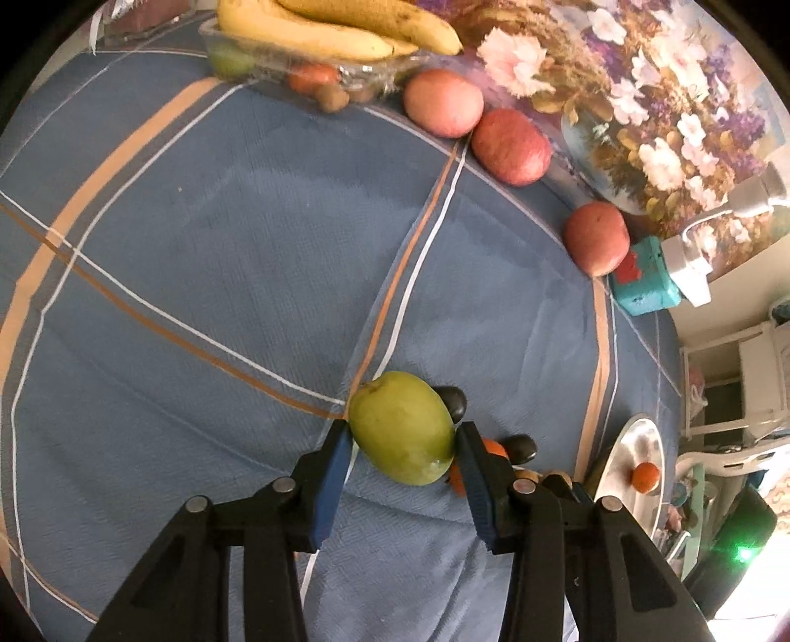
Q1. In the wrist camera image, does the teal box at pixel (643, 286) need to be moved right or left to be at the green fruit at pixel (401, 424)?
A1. left

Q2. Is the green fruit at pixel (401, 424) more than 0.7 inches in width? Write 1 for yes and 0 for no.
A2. 1

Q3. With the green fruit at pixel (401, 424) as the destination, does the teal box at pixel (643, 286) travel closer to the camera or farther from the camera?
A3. closer

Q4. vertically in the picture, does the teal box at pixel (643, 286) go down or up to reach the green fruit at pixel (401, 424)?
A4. down

